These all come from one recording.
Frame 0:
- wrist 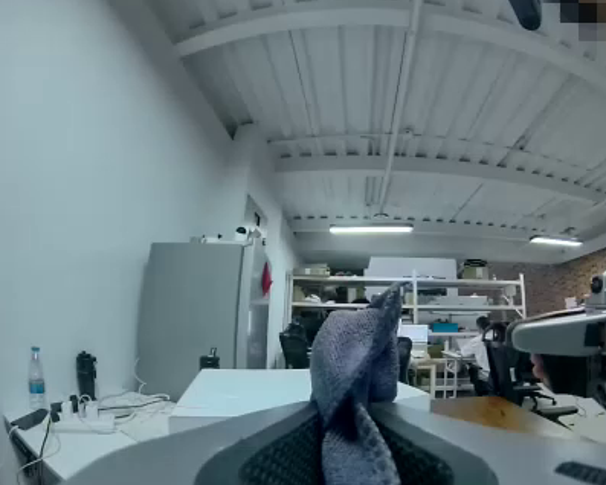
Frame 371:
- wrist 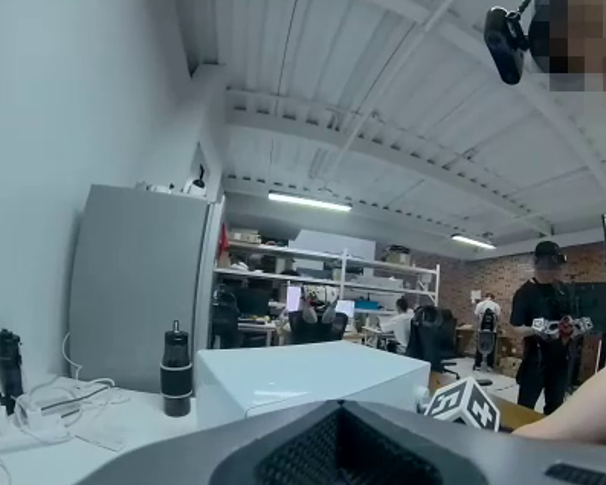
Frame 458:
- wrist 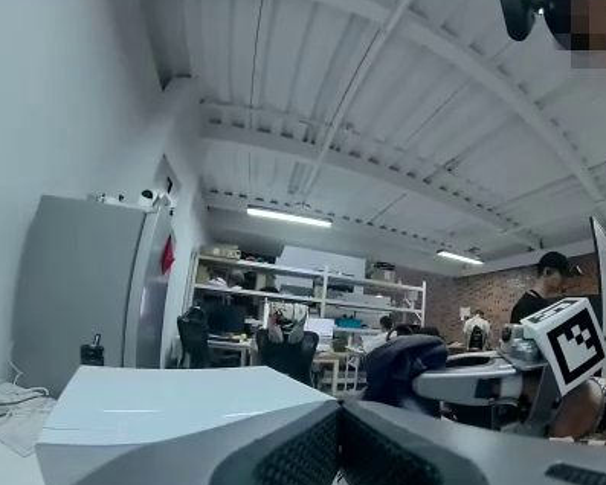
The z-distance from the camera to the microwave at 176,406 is 0.9 feet.
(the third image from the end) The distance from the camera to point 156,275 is 3.4 feet.
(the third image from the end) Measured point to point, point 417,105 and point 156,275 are 7.3 feet apart.
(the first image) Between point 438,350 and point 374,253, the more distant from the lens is point 374,253.
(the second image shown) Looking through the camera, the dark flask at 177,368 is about 1.9 feet away.
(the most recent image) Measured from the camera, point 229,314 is 9.7 feet away.
